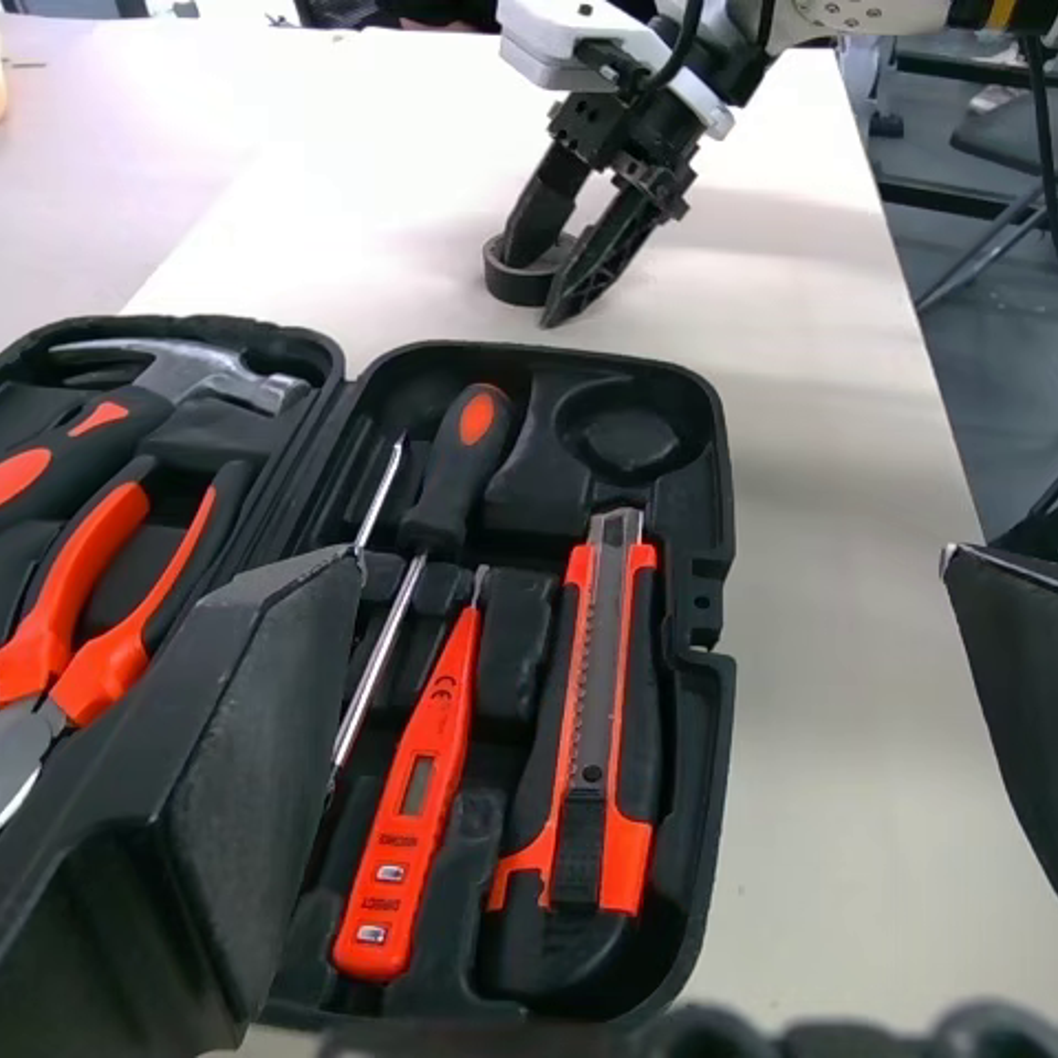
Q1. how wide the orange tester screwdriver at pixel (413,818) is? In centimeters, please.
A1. 2cm.

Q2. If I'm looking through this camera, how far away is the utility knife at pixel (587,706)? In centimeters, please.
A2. 24cm.

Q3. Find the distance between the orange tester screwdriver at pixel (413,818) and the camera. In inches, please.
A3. 8in.

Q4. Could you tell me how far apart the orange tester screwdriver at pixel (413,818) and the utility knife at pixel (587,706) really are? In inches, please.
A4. 2in.

